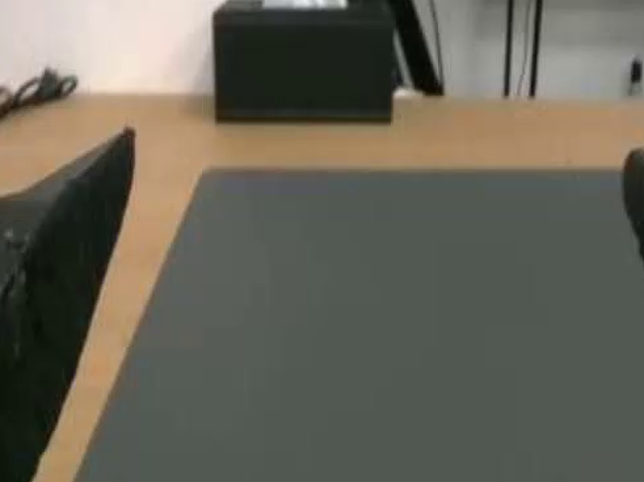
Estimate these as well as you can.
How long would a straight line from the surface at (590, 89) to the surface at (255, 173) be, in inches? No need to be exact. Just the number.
112
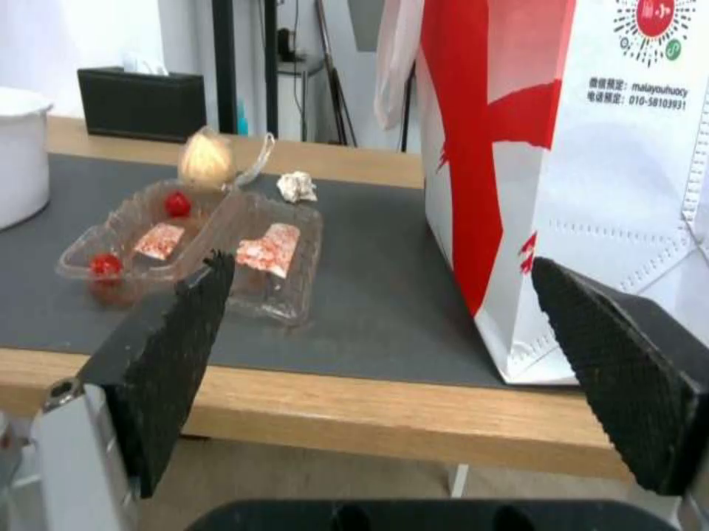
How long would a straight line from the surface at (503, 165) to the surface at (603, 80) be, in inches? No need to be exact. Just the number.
3
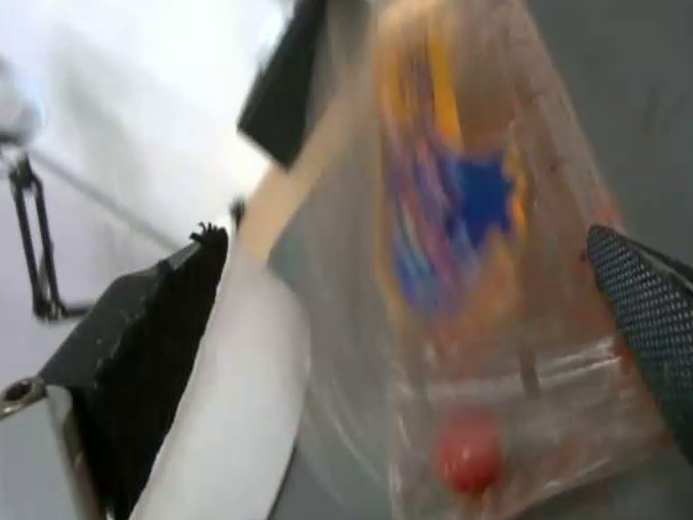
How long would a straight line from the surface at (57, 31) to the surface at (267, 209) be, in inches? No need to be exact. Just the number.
17
